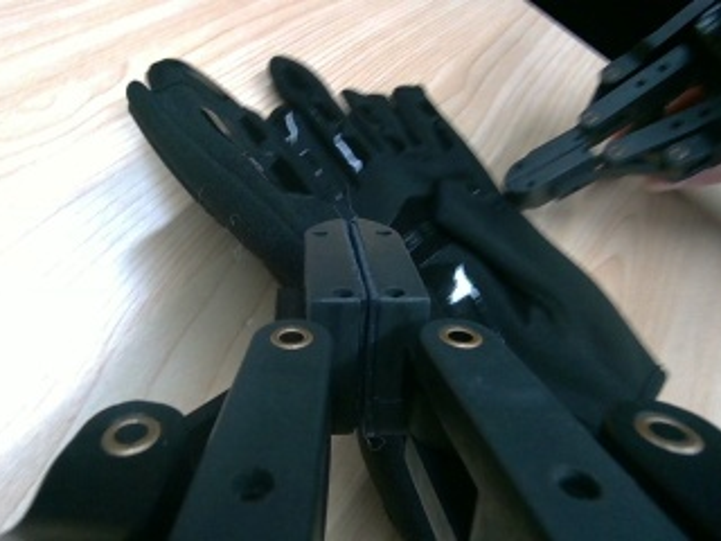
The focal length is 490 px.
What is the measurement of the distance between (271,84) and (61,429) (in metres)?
0.179

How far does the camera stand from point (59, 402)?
0.138 m

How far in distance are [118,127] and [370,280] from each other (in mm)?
156

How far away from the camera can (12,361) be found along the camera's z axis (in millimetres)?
138

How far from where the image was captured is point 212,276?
0.582 ft

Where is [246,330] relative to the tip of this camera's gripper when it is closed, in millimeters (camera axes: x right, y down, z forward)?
(-36, 26, 64)

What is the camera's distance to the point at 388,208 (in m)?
0.206

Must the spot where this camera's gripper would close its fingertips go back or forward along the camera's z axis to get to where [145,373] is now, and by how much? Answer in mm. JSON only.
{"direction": "forward", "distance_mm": 44}

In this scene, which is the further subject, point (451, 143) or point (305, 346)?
point (451, 143)

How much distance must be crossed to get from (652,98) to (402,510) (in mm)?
206

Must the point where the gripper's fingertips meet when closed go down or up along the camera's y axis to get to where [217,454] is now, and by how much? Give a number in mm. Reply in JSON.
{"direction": "down", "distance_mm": 25}

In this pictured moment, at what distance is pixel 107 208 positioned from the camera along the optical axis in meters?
0.174

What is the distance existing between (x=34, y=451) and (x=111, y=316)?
4.6 centimetres

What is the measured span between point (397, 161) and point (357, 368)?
15.4cm

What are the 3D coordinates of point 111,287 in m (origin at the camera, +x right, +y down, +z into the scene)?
(-0.086, 0.006, 0.161)

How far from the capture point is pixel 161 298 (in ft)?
0.542

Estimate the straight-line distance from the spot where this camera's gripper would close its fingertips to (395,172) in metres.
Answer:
0.119

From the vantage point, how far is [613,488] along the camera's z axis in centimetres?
5.1

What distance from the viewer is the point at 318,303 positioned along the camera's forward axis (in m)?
0.085

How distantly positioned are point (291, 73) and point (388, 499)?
19.1cm

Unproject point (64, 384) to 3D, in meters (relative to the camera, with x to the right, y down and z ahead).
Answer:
(-0.090, 0.035, 0.141)

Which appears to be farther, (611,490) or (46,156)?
(46,156)

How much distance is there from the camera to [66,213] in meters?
0.167

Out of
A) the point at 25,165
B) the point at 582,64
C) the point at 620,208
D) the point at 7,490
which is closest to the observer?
the point at 7,490

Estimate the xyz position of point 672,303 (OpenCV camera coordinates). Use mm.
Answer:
(164, 17, 273)

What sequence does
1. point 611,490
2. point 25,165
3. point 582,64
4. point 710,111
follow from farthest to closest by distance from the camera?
point 582,64
point 710,111
point 25,165
point 611,490

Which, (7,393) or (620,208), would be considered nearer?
(7,393)
